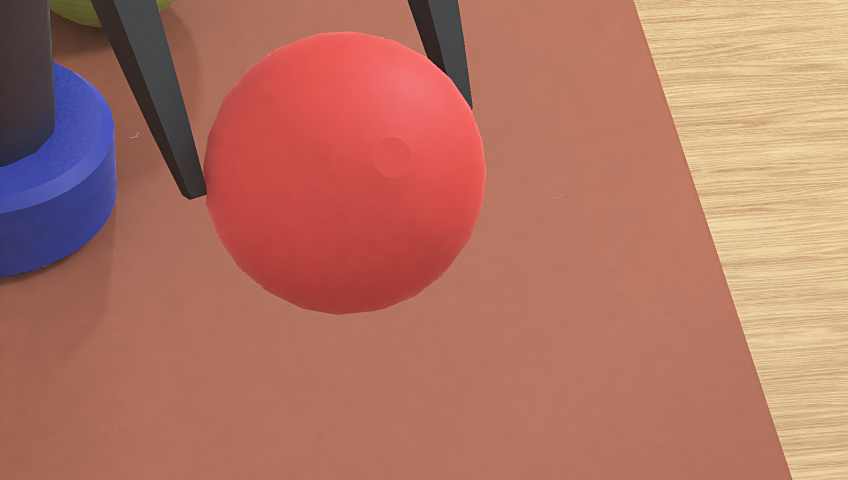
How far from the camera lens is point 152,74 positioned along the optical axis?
0.789 m

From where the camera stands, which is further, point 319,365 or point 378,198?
point 319,365

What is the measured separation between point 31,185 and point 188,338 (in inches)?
2.91

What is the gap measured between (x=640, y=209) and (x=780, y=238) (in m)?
1.113

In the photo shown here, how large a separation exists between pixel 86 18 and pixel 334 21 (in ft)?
0.312

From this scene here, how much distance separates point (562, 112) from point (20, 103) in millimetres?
211

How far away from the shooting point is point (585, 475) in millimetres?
1040

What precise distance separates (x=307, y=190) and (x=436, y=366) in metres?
0.313

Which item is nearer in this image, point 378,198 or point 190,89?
point 378,198

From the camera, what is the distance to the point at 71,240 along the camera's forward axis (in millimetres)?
1113

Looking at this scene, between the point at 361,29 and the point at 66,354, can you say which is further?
the point at 361,29

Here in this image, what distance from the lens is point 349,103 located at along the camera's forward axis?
0.777 metres

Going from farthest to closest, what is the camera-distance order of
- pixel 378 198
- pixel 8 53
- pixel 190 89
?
pixel 190 89
pixel 8 53
pixel 378 198

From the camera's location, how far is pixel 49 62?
109.9cm

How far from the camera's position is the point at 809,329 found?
7.128 feet

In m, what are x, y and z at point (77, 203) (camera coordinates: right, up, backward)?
(-0.117, 0.012, -1.107)

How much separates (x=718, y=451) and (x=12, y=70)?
0.264 m

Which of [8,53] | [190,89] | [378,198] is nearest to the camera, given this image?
[378,198]

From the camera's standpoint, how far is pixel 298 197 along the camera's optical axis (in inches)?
30.48

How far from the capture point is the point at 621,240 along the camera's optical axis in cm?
113.4

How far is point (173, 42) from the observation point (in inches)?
48.09

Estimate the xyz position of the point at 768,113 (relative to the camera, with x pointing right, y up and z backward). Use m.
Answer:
(0.249, 0.091, -2.361)

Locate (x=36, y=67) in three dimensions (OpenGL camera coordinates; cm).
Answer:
(-12.9, 5.8, -109.1)
